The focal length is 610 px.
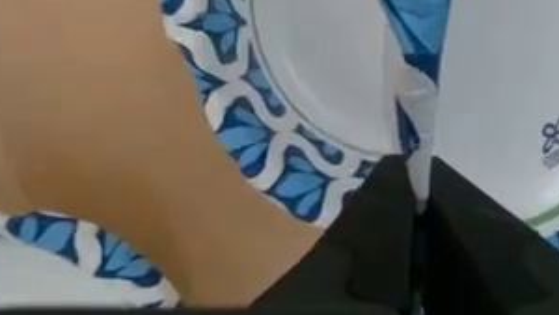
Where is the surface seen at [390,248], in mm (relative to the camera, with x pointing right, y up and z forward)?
(13, -11, 72)

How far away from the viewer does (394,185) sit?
0.093 m

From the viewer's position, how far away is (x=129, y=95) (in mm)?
245

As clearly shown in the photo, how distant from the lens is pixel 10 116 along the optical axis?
9.63 inches

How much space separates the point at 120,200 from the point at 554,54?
17.7 centimetres

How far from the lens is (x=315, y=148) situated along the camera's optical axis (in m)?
0.222

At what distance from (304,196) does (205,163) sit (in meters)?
0.056

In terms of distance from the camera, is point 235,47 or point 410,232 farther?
point 235,47

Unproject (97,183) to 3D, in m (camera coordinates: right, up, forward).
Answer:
(-0.070, -0.009, 0.251)

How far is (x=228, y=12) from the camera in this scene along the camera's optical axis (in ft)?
0.666

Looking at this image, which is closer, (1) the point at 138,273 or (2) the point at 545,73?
(2) the point at 545,73

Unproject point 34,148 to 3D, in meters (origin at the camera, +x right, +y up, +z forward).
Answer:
(-0.093, 0.005, 0.247)

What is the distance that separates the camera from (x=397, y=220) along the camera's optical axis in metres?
0.080

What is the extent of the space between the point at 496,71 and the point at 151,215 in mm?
161

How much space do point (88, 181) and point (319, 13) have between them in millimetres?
113

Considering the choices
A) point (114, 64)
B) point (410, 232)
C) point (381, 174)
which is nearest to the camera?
point (410, 232)

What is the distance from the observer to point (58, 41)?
0.239m

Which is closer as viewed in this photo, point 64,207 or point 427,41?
point 427,41

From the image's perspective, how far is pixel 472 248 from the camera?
7.1 cm

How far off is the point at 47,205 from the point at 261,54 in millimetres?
106

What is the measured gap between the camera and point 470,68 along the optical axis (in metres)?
0.136

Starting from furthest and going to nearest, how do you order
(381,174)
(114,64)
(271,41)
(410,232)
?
(114,64)
(271,41)
(381,174)
(410,232)

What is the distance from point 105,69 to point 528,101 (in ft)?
0.536
